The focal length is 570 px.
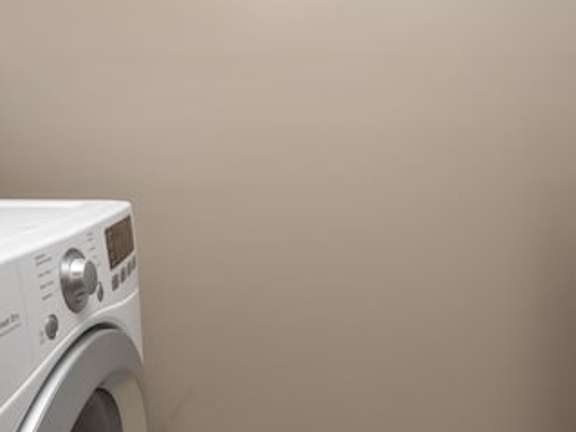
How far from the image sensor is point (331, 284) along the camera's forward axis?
139 centimetres

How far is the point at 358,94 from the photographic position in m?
1.33

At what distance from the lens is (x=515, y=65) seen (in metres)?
1.30

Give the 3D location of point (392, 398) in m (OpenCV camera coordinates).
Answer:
(0.26, 0.44, 1.40)

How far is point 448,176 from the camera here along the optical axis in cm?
134

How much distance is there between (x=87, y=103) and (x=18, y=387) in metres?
0.86

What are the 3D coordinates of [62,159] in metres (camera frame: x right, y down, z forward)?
(-0.51, -0.14, 1.40)

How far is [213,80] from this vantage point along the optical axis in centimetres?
135

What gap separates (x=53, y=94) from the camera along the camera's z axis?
1381 mm

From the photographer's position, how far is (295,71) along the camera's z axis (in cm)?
134

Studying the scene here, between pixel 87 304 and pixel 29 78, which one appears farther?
pixel 29 78

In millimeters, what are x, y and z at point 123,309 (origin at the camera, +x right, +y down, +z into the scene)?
(-259, 147, 996)

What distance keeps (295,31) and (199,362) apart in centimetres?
81

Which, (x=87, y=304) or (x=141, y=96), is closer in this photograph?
(x=87, y=304)

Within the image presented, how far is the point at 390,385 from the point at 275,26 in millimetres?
902

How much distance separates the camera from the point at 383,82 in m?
1.33

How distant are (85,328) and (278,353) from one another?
641mm

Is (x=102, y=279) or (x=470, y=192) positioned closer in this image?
(x=102, y=279)

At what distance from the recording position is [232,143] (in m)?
1.37

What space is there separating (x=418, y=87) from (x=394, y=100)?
6cm

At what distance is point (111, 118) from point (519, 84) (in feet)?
3.19
